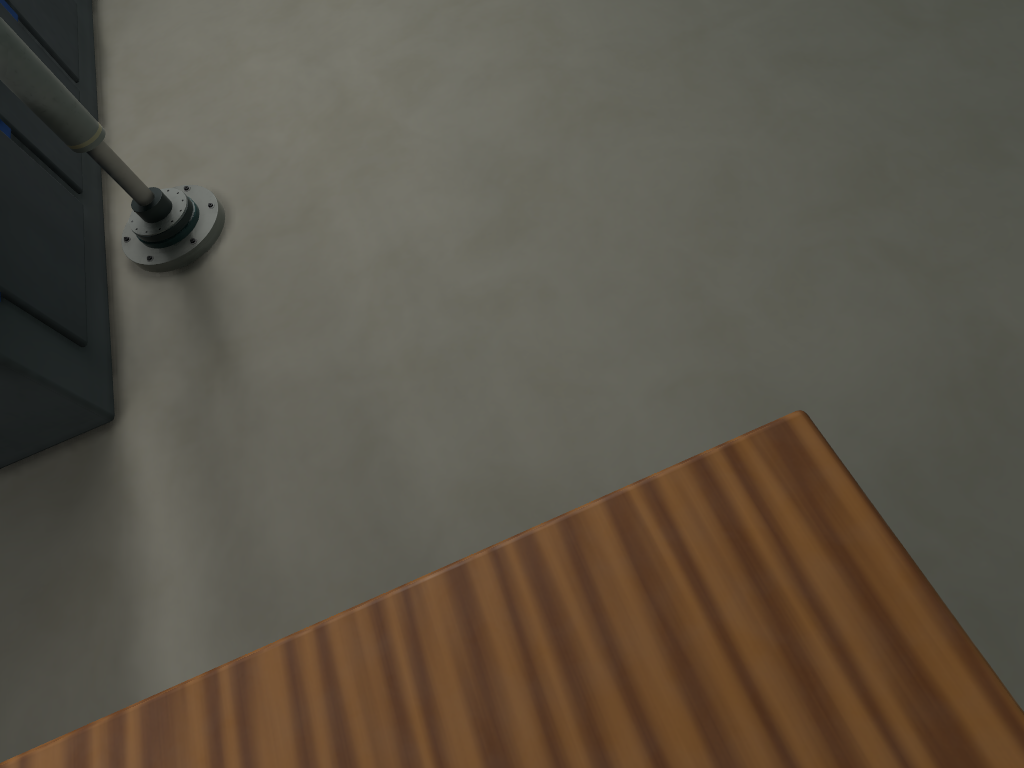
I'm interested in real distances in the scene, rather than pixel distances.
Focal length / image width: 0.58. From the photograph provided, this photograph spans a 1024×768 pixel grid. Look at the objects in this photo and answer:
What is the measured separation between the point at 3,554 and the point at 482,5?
264.2 cm

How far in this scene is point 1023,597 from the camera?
128.1 cm

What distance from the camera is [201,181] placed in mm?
2367

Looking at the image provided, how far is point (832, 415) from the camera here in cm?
152.7

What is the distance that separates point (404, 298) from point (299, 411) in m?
0.477

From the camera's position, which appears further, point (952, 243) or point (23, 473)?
point (23, 473)

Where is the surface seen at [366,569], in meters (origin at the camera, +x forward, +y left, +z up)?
(1.550, 0.374, -0.476)

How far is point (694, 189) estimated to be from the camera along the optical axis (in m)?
1.933

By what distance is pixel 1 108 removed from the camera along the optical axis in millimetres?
1965

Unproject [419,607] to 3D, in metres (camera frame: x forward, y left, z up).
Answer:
(0.669, 0.102, -0.248)

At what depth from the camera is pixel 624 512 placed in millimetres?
678

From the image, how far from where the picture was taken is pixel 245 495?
1.706 m

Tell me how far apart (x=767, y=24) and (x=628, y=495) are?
2.267 metres

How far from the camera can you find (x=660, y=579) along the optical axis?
0.639m

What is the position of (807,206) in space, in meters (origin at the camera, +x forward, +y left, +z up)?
(1.829, -0.895, 0.538)

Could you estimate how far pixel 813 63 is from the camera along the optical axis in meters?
2.096

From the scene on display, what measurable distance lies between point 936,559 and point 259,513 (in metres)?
1.677

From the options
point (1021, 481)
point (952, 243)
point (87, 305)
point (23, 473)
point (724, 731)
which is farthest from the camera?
point (87, 305)

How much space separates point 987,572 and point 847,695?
104.5 centimetres

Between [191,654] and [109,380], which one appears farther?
[109,380]

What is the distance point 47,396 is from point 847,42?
110.51 inches

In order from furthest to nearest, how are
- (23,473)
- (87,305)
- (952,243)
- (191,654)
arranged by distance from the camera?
(87,305) → (23,473) → (952,243) → (191,654)
